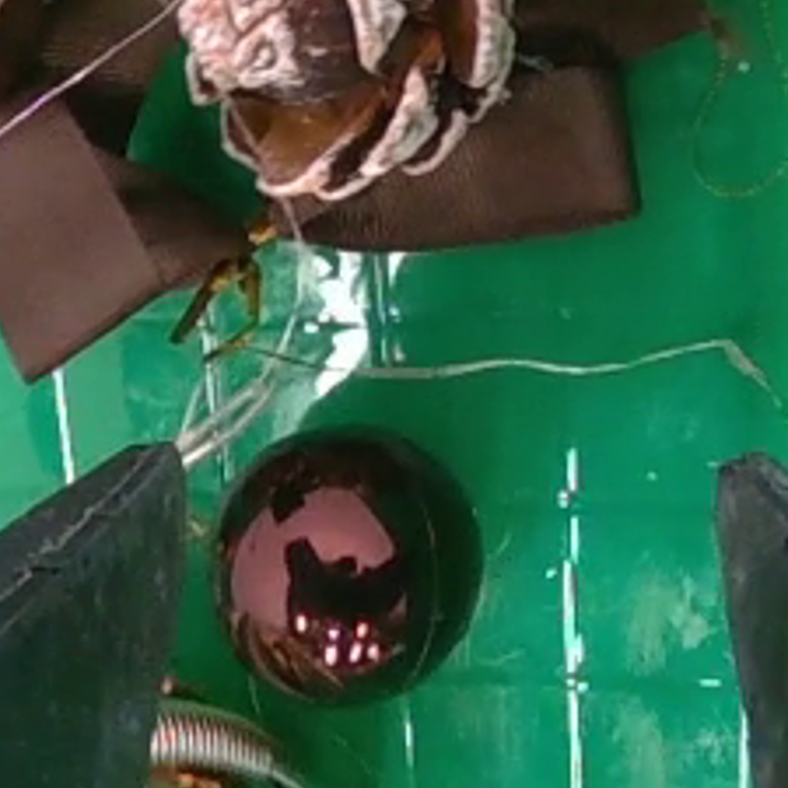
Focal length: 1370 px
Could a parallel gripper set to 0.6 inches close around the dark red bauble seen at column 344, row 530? Nope.
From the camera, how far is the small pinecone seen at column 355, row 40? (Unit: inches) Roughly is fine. 6 inches.
